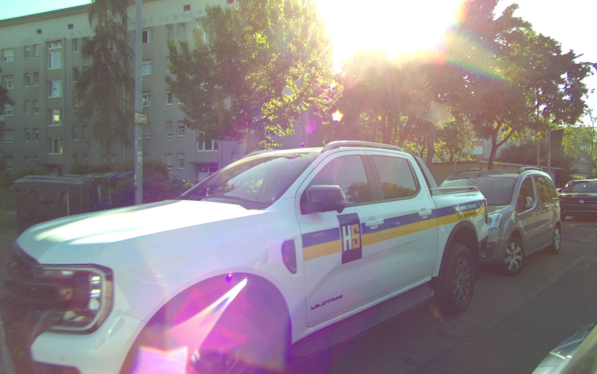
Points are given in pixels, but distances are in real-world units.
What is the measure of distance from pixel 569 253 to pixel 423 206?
6.00m

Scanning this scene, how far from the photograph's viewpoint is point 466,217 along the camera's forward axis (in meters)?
4.13

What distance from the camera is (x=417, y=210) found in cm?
345

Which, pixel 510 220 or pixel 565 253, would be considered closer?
pixel 510 220

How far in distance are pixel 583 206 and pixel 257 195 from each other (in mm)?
15373

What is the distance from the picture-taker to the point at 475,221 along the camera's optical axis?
434 cm

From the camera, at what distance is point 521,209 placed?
20.7ft

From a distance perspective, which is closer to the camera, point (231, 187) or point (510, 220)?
point (231, 187)

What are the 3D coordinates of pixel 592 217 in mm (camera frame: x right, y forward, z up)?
(11294, 14185, -1109)

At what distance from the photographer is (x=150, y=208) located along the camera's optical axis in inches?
91.9

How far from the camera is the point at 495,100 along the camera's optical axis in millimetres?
15353

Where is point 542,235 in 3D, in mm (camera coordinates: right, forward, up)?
(4458, 6710, -856)

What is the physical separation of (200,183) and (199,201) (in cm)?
95

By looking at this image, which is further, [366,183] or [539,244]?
[539,244]

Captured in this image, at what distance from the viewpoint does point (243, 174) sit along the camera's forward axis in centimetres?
305

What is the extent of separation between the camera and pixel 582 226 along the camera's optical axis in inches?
469

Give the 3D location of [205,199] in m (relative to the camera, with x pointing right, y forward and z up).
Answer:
(-0.71, 2.63, -0.09)

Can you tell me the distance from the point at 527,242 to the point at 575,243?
147 inches

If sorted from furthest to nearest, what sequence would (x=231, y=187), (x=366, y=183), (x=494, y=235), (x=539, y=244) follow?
(x=539, y=244), (x=494, y=235), (x=366, y=183), (x=231, y=187)

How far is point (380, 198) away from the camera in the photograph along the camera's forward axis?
124 inches

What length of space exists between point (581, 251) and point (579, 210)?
760cm

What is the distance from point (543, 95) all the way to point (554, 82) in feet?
6.40

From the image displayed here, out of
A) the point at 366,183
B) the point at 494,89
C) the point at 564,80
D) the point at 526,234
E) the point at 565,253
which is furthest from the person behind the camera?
the point at 564,80
